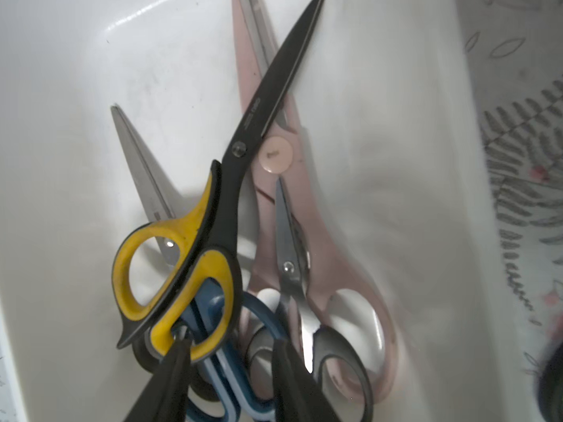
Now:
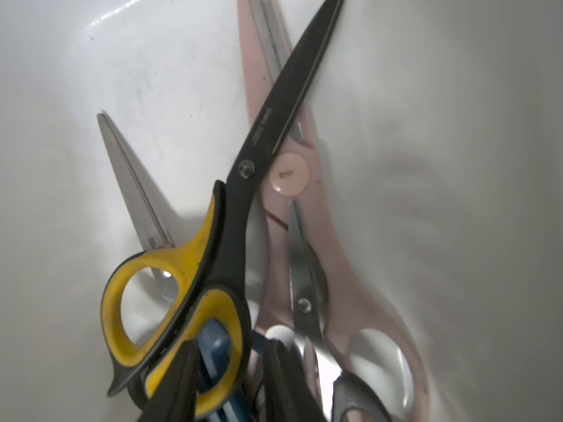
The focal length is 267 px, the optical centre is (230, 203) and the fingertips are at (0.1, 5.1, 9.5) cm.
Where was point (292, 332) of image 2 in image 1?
[278, 294]
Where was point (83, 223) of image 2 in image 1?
[97, 202]
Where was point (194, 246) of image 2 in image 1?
[194, 216]
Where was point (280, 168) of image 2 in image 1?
[268, 149]
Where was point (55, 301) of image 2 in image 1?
[72, 265]
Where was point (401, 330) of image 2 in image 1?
[372, 289]
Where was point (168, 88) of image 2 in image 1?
[173, 84]
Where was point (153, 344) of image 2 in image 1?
[157, 300]
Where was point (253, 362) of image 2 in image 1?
[245, 319]
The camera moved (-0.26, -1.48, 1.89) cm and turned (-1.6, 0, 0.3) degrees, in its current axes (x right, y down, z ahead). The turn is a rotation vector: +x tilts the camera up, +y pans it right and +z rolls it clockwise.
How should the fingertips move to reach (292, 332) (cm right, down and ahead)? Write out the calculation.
Same point in image 1: (278, 294)
Lens distortion: small
With the camera's turn undone = (278, 294) rotated by (1.6, 0, -0.3) degrees = (278, 286)
Shift in y = 286 - 332 = -46 px
Pixels from centre = 286 - 203 = 83 px
Depth = (focal length * move down - pixels from centre * move ahead) / shift = (267 * (-1.48) - 83 * 1.89) / (-46) = (-395.16 - 156.87) / (-46) = -552.03 / (-46) = 12.0 cm
Right of the camera ~ 2.8 cm
Down from the camera ~ 5.4 cm
Offset = (right, down, depth) - fingertips = (2.8, 5.4, 12.0) - (0.1, 5.1, 9.5) = (2.7, 0.3, 2.5) cm
Would closing now pinch that exact spot? no
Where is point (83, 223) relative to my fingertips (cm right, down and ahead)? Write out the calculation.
Same point in image 1: (97, 202)
Lens distortion: small
With the camera's turn undone = (97, 202) rotated by (1.6, 0, -0.3) degrees = (97, 195)
Shift in y = 195 - 223 = -28 px
Pixels from centre = 195 - 203 = -8 px
Depth = (focal length * move down - pixels from centre * move ahead) / shift = (267 * (-1.48) - (-8) * 1.89) / (-28) = (-395.16 - (-15.12)) / (-28) = -380.04 / (-28) = 13.6 cm
Right of the camera = (x - centre x) * depth / focal length = (83 - 230) * 13.6 / 267 = -7.5 cm
Down from the camera = (y - centre y) * depth / focal length = (223 - 203) * 13.6 / 267 = 1.0 cm
Offset = (right, down, depth) - fingertips = (-7.5, 1.0, 13.6) - (0.1, 5.1, 9.5) = (-7.6, -4.1, 4.1) cm
Would closing now pinch that exact spot? no
